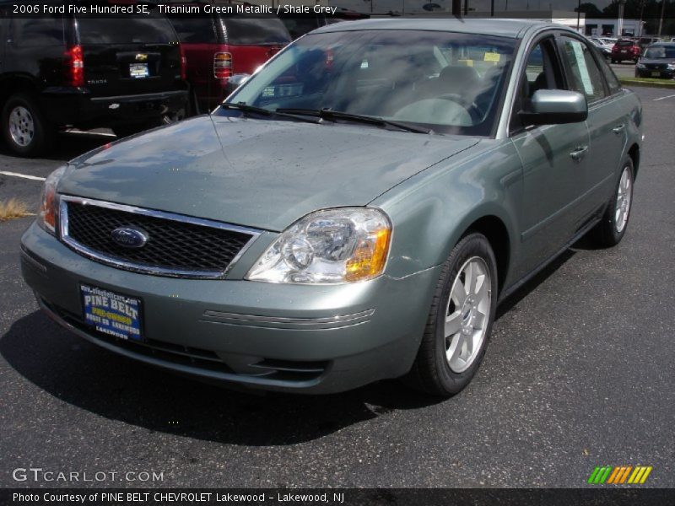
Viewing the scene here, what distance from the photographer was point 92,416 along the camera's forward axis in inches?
122

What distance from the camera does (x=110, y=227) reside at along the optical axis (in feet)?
9.82

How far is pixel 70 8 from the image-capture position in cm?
848

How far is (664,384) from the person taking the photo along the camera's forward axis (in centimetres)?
350

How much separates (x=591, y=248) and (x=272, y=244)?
12.2ft

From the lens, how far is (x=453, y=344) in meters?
3.28

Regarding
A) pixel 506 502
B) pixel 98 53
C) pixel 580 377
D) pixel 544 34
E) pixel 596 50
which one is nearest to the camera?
pixel 506 502

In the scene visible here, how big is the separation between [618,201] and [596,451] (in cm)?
318

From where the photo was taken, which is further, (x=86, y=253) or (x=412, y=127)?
(x=412, y=127)

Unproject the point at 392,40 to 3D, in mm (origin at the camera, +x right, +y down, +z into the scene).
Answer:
(306, -1179, 4266)

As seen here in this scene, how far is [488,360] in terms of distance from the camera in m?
3.74

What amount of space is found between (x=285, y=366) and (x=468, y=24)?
2.54m

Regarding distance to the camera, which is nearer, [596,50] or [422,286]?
[422,286]

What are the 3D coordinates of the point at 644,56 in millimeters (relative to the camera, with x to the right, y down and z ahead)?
(13553, -8669, 34062)

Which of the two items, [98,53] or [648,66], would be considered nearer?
[98,53]

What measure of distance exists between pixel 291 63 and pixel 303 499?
2.68 m

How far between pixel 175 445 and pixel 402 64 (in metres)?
2.28

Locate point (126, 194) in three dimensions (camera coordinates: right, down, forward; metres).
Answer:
(-0.82, -0.23, 3.01)

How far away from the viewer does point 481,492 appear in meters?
2.68

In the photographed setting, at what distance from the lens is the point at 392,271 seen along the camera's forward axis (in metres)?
2.77

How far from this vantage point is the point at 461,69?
396 centimetres

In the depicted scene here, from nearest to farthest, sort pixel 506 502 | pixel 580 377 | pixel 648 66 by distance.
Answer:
pixel 506 502, pixel 580 377, pixel 648 66

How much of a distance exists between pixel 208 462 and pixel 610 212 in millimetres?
3722
